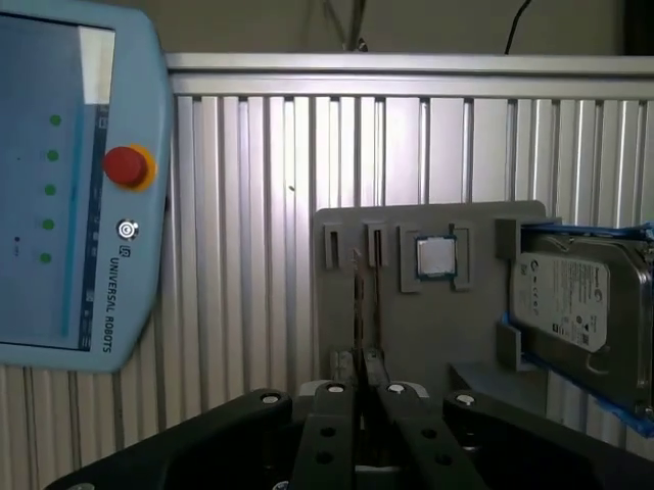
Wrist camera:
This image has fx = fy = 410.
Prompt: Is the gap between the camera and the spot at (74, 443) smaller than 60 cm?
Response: Yes.

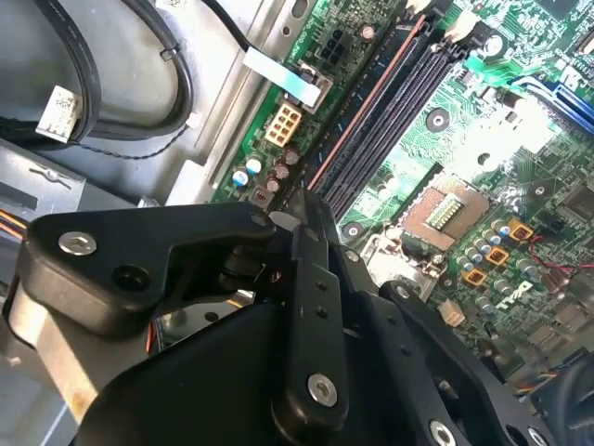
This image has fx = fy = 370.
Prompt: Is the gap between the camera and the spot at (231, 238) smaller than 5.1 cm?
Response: No.

